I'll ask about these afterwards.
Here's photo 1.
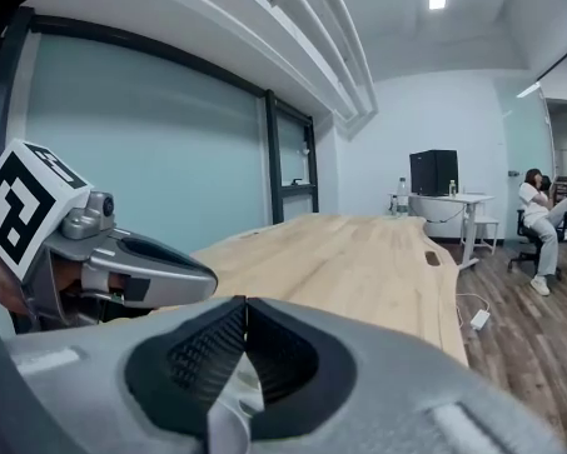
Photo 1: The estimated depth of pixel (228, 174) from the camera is 123 cm.
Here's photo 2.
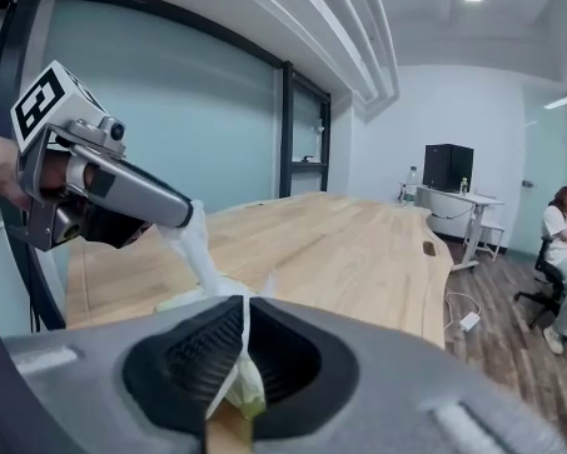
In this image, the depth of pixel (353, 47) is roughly 146 cm.
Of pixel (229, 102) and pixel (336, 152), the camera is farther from pixel (336, 152).
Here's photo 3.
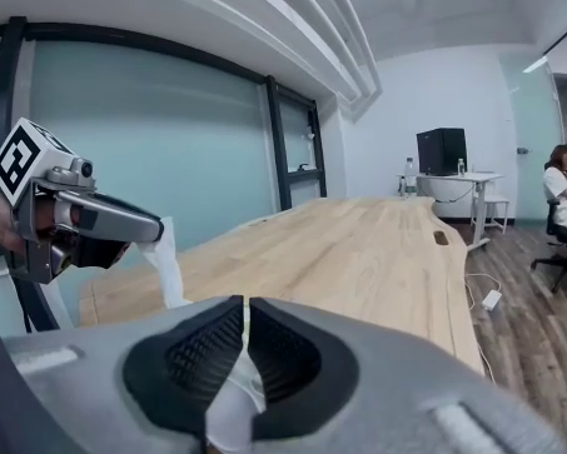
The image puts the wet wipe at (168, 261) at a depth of 17 cm.
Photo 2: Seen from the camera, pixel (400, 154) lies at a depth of 266 cm.
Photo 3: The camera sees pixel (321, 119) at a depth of 212 cm.
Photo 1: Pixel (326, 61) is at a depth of 131 cm.
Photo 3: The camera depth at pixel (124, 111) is 59 cm.
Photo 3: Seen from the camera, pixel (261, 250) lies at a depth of 55 cm.
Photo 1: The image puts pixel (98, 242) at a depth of 10 cm.
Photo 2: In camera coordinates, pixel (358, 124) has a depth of 235 cm.
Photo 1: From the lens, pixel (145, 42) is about 52 cm away.
